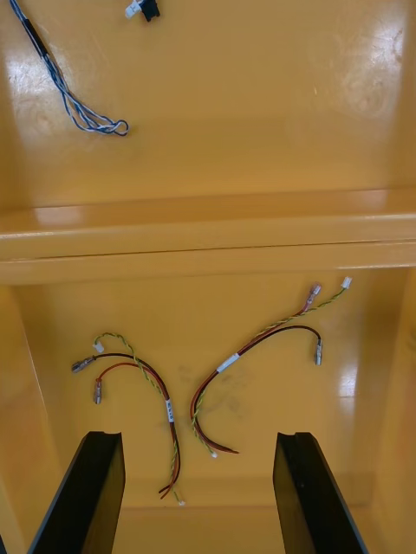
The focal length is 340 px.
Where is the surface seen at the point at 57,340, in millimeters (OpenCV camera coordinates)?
(-116, 52, 276)

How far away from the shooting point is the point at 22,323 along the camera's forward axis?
0.271 metres

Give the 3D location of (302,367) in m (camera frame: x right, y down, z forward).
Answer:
(0.084, 0.075, 0.280)

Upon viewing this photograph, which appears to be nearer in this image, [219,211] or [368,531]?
[219,211]

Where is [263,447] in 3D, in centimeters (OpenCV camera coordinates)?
(5.8, 15.7, 31.1)

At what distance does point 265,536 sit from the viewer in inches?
12.44

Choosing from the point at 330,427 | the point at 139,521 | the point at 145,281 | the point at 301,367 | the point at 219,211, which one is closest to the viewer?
the point at 219,211

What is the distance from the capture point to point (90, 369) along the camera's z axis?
0.284m

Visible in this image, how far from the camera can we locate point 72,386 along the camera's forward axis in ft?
0.955

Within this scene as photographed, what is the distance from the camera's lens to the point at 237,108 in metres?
0.215

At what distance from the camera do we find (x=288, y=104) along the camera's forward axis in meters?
0.214

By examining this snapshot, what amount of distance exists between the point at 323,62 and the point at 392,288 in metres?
0.164

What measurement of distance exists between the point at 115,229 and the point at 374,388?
250 mm

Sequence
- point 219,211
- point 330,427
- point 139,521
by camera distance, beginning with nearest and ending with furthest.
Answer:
point 219,211
point 330,427
point 139,521

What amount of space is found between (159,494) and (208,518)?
2.09 inches

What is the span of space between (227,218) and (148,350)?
0.143 metres

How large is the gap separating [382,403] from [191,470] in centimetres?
18.4

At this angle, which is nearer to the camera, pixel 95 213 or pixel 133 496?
pixel 95 213

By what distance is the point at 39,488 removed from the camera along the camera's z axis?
0.292 m

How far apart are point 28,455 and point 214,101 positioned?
30.3cm

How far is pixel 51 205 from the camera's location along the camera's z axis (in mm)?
239

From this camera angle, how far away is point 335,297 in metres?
0.257

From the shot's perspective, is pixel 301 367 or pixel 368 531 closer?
pixel 301 367
